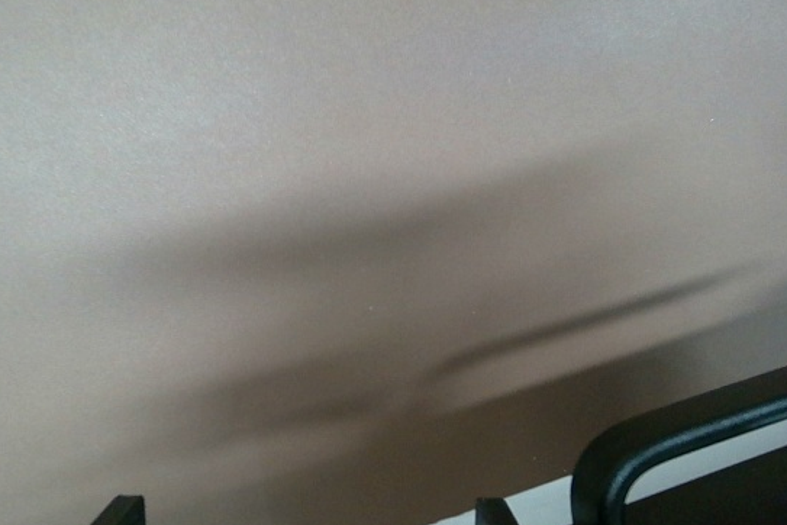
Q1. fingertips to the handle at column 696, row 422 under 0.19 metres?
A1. Yes

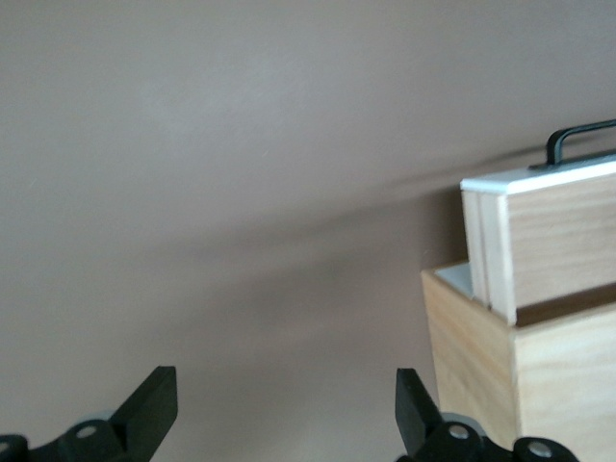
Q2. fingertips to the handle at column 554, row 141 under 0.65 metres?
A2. Yes

